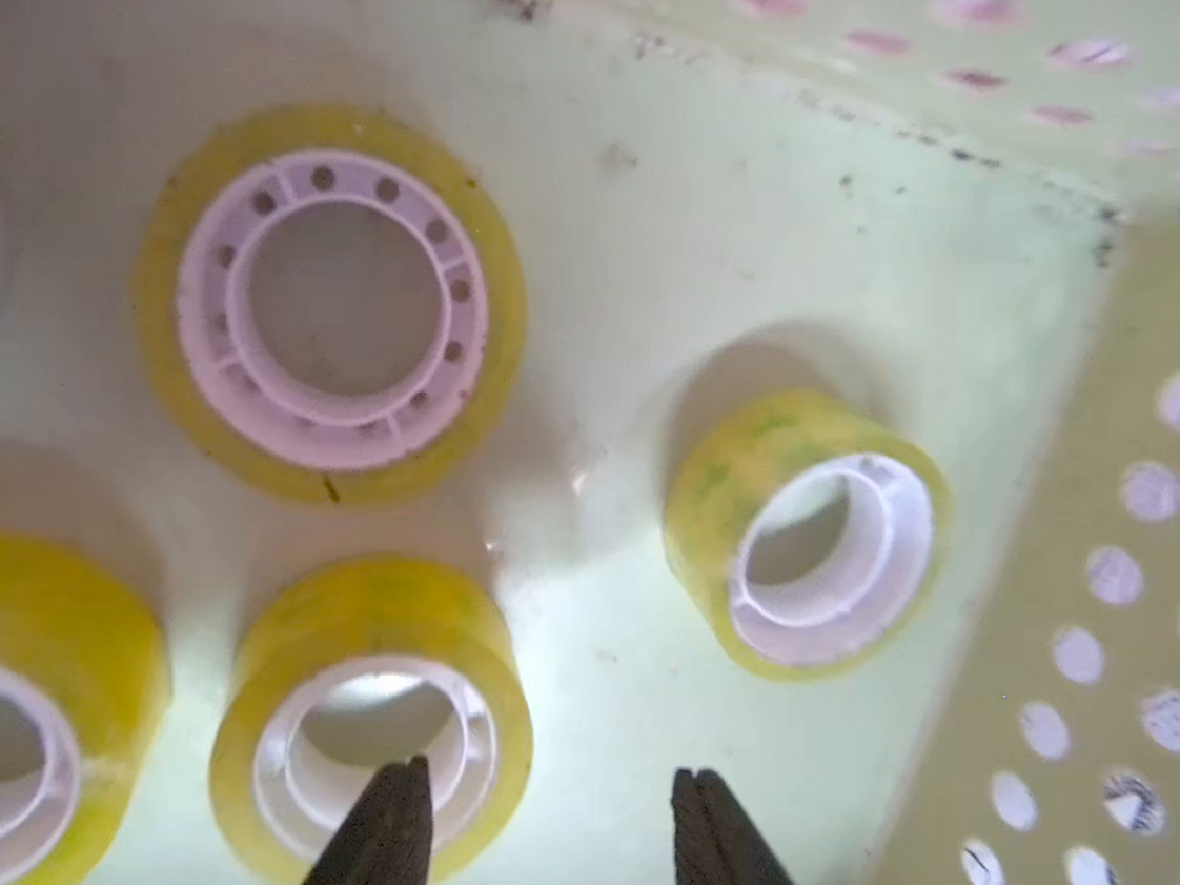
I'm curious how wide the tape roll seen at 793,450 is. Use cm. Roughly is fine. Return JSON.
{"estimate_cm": 5}
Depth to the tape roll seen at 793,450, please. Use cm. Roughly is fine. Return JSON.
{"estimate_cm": 11}
